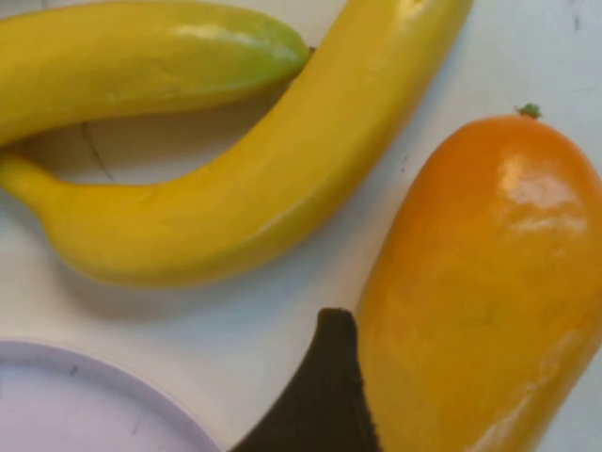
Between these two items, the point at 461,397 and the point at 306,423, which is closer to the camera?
the point at 306,423

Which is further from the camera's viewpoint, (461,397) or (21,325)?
(21,325)

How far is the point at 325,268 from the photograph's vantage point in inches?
8.24

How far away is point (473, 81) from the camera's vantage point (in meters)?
0.200

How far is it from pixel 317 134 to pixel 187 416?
11.5 centimetres

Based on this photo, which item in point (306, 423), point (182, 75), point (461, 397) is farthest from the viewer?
point (182, 75)

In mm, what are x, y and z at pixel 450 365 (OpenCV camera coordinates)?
(42, 36, 157)

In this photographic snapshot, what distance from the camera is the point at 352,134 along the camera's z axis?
17.5 cm

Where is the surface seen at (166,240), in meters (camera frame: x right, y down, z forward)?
(-0.041, 0.002, 0.180)

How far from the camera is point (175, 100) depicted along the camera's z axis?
7.36 inches

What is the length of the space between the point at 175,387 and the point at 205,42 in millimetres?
125

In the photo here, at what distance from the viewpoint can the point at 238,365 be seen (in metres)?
0.215

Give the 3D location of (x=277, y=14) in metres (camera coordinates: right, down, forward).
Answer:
(-0.007, -0.078, 0.204)

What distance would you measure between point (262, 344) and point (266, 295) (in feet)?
0.061

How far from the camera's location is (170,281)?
0.187m

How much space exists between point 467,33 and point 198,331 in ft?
0.476

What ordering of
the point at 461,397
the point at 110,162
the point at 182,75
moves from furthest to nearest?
the point at 110,162 → the point at 182,75 → the point at 461,397

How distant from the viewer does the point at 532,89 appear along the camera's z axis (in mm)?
199

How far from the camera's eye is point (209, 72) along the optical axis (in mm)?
183

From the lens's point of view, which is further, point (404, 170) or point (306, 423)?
point (404, 170)

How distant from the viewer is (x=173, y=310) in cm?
21.4

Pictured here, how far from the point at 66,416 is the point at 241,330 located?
2.86 inches
